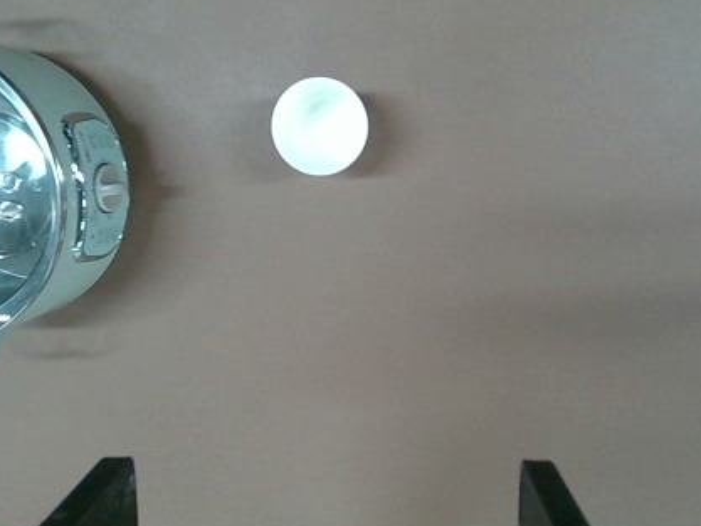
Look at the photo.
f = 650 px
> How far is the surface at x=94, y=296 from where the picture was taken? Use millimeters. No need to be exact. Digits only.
647
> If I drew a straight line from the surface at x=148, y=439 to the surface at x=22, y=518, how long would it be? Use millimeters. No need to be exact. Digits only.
171
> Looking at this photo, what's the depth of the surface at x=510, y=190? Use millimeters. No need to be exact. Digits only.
594
